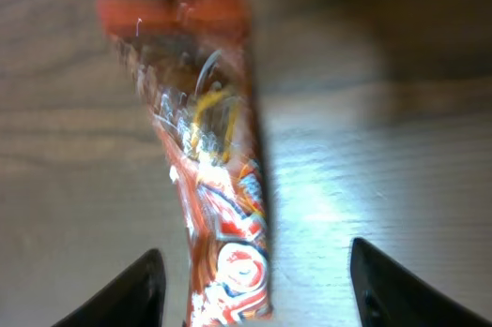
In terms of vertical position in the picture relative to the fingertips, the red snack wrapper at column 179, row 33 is further up.
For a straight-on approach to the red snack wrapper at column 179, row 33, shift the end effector 0.026 meters left and 0.066 meters up.
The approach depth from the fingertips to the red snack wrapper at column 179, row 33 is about 0.052 meters.
